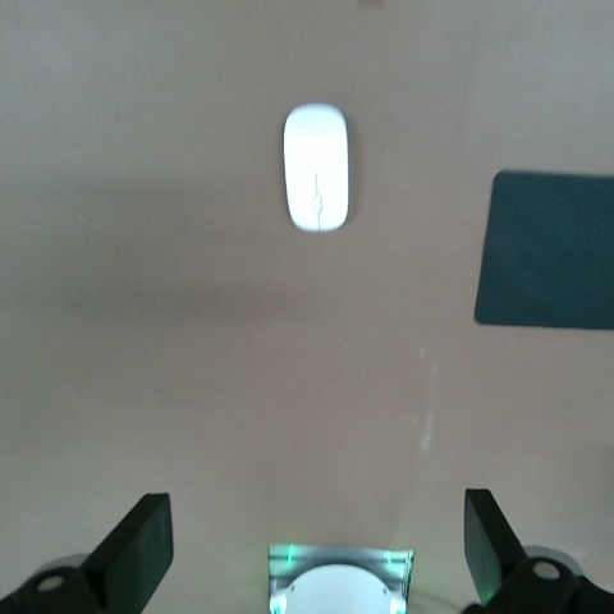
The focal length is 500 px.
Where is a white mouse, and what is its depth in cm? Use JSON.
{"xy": [315, 140], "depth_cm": 44.4}
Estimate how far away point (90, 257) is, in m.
0.501
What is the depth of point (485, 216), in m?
0.487
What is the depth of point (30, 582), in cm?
10.4
